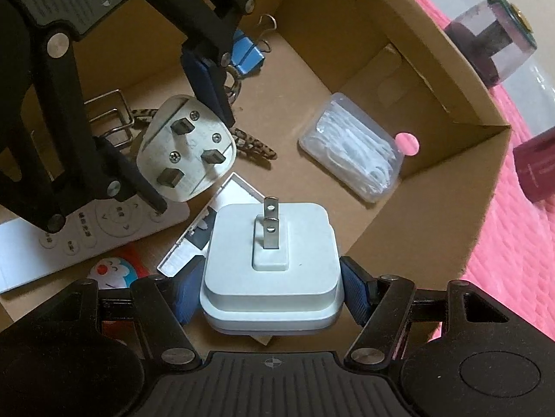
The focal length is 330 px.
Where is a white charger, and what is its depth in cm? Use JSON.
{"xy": [272, 275], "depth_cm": 12.0}
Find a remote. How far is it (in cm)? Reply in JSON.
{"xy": [14, 253], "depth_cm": 14.2}
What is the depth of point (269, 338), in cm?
19.5
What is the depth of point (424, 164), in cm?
27.1
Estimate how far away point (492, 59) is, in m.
0.384
